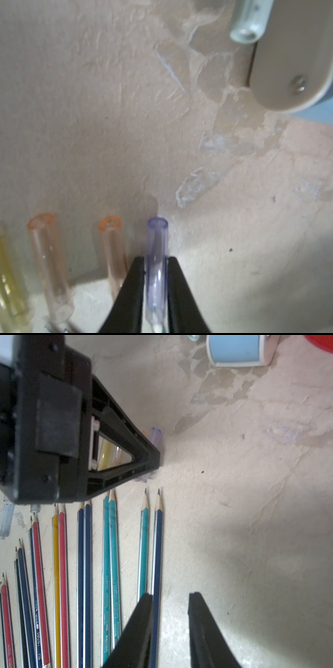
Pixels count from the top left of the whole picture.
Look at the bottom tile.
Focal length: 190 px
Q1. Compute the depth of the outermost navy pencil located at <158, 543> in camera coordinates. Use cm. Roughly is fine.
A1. 16 centimeters.

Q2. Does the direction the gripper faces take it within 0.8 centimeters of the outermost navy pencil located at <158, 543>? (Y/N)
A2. N.

